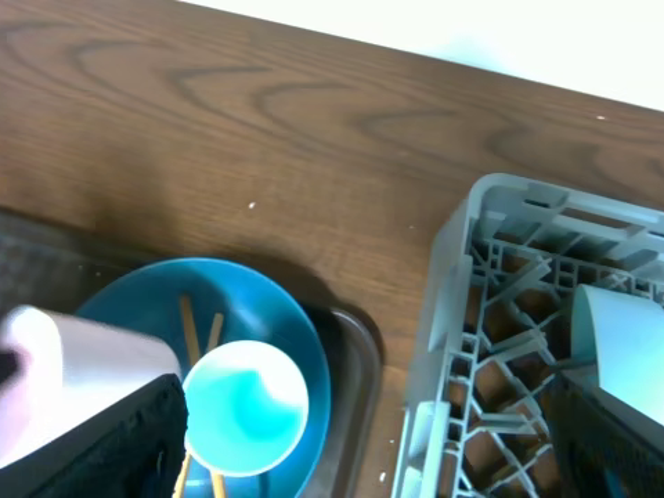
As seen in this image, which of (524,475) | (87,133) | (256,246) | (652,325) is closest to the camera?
(652,325)

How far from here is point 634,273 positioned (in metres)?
0.371

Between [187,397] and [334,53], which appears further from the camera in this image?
[334,53]

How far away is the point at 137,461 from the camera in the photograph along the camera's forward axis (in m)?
0.078

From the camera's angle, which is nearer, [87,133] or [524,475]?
[524,475]

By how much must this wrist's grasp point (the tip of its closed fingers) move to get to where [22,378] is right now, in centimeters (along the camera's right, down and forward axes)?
(-16.9, 3.4, 15.2)

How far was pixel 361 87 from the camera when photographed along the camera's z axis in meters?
0.466

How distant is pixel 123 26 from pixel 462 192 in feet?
1.318

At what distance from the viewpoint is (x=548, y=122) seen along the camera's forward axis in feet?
1.486

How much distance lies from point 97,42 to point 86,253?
0.796 ft

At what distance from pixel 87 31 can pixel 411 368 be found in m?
0.480

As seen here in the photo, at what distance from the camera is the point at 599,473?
0.077 metres

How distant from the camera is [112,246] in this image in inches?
15.64

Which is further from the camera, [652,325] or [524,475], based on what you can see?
[524,475]

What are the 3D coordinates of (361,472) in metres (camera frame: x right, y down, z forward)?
(0.023, 0.169, 0.338)

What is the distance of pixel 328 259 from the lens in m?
0.400

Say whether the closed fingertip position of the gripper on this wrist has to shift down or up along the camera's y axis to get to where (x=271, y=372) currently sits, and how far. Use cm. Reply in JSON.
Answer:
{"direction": "down", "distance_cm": 4.4}

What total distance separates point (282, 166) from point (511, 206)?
0.697 feet

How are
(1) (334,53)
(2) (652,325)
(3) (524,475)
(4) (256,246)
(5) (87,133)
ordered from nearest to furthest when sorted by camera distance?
(2) (652,325), (3) (524,475), (4) (256,246), (5) (87,133), (1) (334,53)

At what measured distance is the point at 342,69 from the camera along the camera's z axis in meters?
0.474

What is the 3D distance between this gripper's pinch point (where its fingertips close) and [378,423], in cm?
27.8

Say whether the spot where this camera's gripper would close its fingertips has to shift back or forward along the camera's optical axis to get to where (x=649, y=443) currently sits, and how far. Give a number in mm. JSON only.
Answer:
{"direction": "back", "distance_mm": 33}

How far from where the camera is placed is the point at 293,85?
46.6 centimetres

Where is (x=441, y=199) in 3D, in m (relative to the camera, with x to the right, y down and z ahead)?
(0.105, -0.047, 0.422)

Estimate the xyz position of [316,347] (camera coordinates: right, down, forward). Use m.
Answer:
(-0.011, 0.071, 0.324)

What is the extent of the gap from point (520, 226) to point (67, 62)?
476 mm

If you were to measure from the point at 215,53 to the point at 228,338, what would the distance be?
304 millimetres
